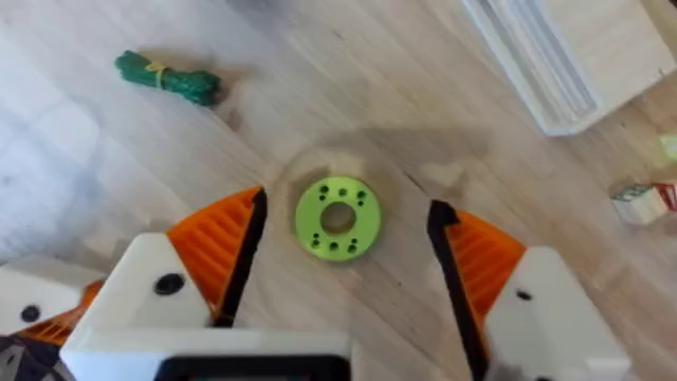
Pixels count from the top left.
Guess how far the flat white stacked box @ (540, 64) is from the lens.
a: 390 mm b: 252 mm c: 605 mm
a: 390 mm

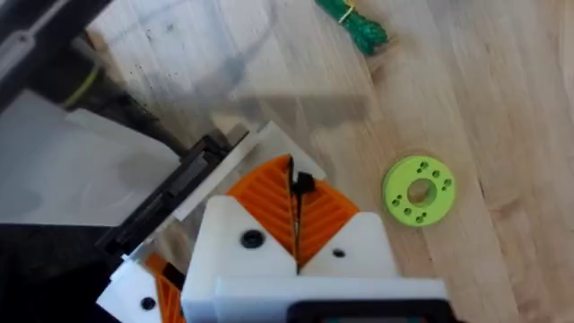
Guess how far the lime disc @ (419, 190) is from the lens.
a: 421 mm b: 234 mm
a: 421 mm

